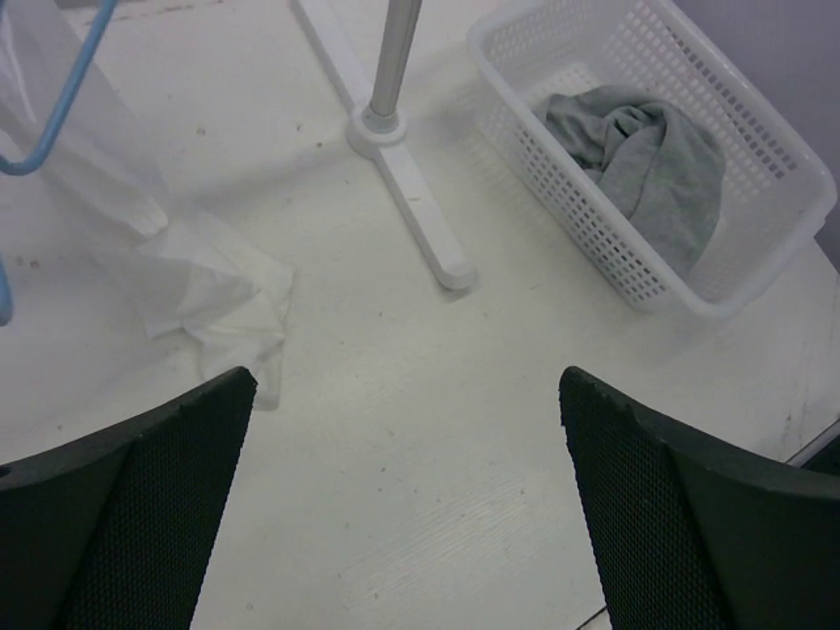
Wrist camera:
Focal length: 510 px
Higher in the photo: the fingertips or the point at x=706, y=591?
In the photo, the fingertips appear higher than the point at x=706, y=591.
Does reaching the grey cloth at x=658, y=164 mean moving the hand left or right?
The lateral correction needed for the grey cloth at x=658, y=164 is to the right.
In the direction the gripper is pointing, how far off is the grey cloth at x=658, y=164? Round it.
Counting only the direction the gripper points, the grey cloth at x=658, y=164 is ahead of the jaw tips by 34 cm.
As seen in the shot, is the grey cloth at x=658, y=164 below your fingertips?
No.
